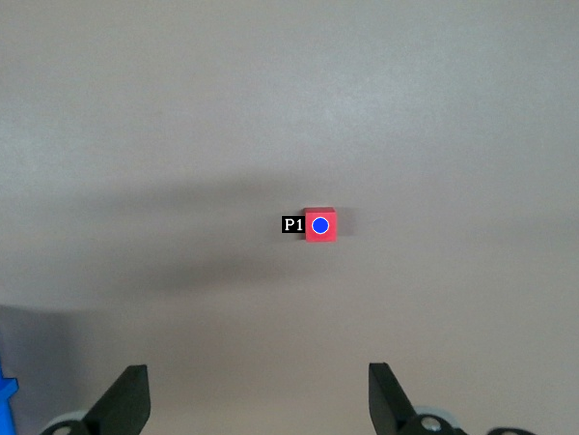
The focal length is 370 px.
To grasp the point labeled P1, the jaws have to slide right.
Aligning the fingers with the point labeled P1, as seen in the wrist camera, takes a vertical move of 37 mm up.
